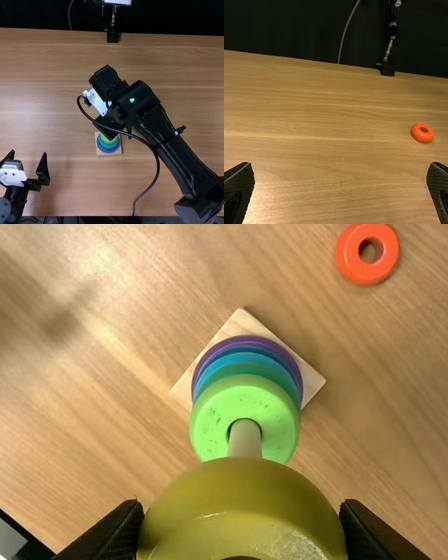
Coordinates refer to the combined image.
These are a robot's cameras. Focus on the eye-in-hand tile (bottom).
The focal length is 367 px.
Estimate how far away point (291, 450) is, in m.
0.174
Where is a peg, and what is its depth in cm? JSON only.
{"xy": [246, 440], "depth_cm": 14.8}
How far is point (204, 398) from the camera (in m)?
0.171
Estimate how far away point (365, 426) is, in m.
0.294
